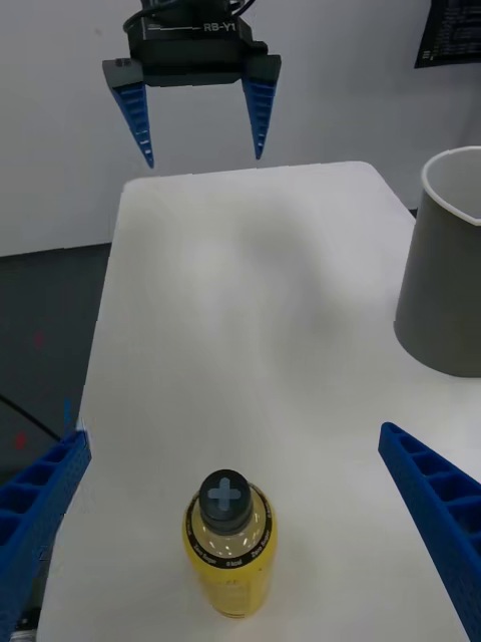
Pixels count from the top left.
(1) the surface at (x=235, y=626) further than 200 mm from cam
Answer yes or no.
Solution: yes
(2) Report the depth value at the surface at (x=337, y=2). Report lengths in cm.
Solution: The depth is 145.8 cm.
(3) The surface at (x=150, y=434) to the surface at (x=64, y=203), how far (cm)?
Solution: They're about 169.7 cm apart.
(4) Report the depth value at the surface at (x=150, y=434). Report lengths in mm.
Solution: It's 471 mm away.
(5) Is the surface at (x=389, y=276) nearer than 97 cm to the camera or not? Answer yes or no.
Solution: yes
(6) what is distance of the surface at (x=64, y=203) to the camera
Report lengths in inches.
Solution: Estimated at 72.6 in.
